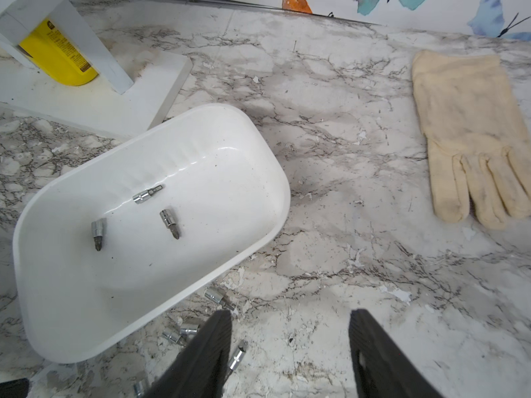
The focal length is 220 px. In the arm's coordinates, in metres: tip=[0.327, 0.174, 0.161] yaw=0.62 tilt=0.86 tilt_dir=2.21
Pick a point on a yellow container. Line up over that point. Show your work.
Yellow container: pixel (47, 47)
Spot straight below the gripper: (289, 308)
Gap right in the image ~ -0.295 m
Gap up in the image ~ 0.272 m
Image right, in the arm's axes = (cos(yaw), sin(yaw)) = (cos(0.62), sin(0.62)) = (0.814, 0.581)
Image up, in the arm's axes = (-sin(yaw), cos(yaw)) = (-0.581, 0.814)
Move = gap right * image right + gap up * image up = -0.295 * (0.814, 0.581) + 0.272 * (-0.581, 0.814) = (-0.398, 0.050) m
Target = tip + move = (0.327, 0.174) + (-0.398, 0.050) = (-0.071, 0.224) m
Distance to move = sqrt((-0.398)**2 + 0.050**2) = 0.401 m
Already lined up (within 0.02 m)? 0.401 >= 0.02, so no
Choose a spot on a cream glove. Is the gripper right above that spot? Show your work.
Cream glove: pixel (485, 162)
Spot straight below the gripper: (289, 308)
Gap right in the image ~ 0.242 m
Gap up in the image ~ 0.154 m
Image right, in the arm's axes = (cos(yaw), sin(yaw)) = (cos(0.62), sin(0.62)) = (0.814, 0.581)
Image up, in the arm's axes = (-sin(yaw), cos(yaw)) = (-0.581, 0.814)
Move = gap right * image right + gap up * image up = 0.242 * (0.814, 0.581) + 0.154 * (-0.581, 0.814) = (0.108, 0.266) m
Target = tip + move = (0.327, 0.174) + (0.108, 0.266) = (0.435, 0.440) m
Distance to move = sqrt(0.108**2 + 0.266**2) = 0.287 m
Lined up (within 0.02 m)? 0.287 >= 0.02, so no
